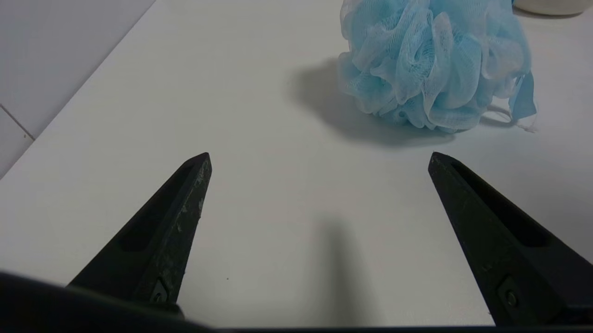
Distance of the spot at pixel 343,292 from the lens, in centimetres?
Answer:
Its depth is about 16.9 cm.
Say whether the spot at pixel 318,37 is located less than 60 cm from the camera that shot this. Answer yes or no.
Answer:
yes
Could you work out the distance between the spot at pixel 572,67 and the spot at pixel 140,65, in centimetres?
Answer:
About 46.3 cm apart.
